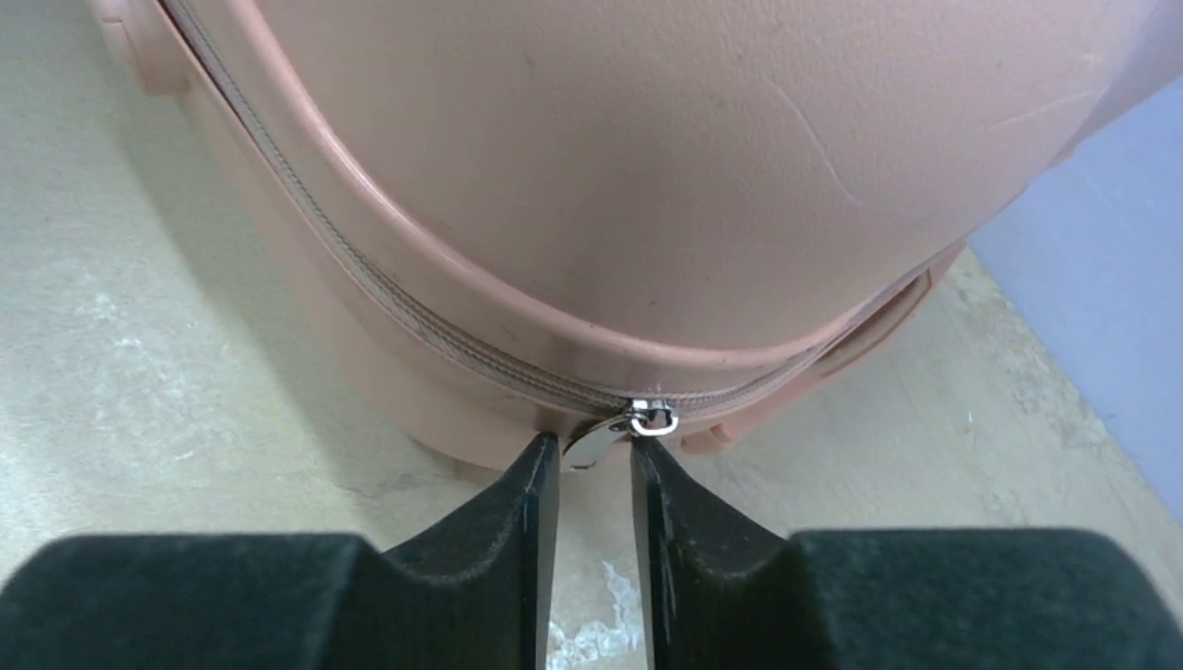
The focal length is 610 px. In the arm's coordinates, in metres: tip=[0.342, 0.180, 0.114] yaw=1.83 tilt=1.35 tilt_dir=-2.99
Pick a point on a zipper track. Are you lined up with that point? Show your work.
Zipper track: at (597, 401)
Spot straight below the gripper: (477, 577)
Offset right in the image ≈ -0.011 m, after correcting for the viewing angle (in raw pixels, the point is right of the landing spot)
Offset up in the image ≈ 0.008 m
Image right, in the arm's axes = (cos(yaw), sin(yaw)) = (cos(1.83), sin(1.83)) = (-0.256, 0.967)
Image up, in the arm's axes = (-sin(yaw), cos(yaw)) = (-0.967, -0.256)
Move = offset right * image right + offset up * image up = -0.011 * (-0.256, 0.967) + 0.008 * (-0.967, -0.256) = (-0.005, -0.013) m
Goal = tip + move = (0.342, 0.180) + (-0.005, -0.013) = (0.337, 0.167) m
Distance to move = sqrt((-0.005)^2 + (-0.013)^2) = 0.014 m
Lined up (within 0.02 m)? 0.014 < 0.02, so yes
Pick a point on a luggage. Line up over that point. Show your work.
Luggage: at (618, 205)
Spot straight below the gripper: (477, 577)
Offset right in the image ≈ -0.031 m, after correcting for the viewing angle (in raw pixels, the point is right of the landing spot)
Offset up in the image ≈ 0.012 m
Image right, in the arm's axes = (cos(yaw), sin(yaw)) = (cos(1.83), sin(1.83)) = (-0.256, 0.967)
Image up, in the arm's axes = (-sin(yaw), cos(yaw)) = (-0.967, -0.256)
Move = offset right * image right + offset up * image up = -0.031 * (-0.256, 0.967) + 0.012 * (-0.967, -0.256) = (-0.004, -0.033) m
Goal = tip + move = (0.342, 0.180) + (-0.004, -0.033) = (0.338, 0.147) m
Distance to move = sqrt((-0.004)^2 + (-0.033)^2) = 0.033 m
Lined up before moving (within 0.02 m)? 0.033 >= 0.02, so no
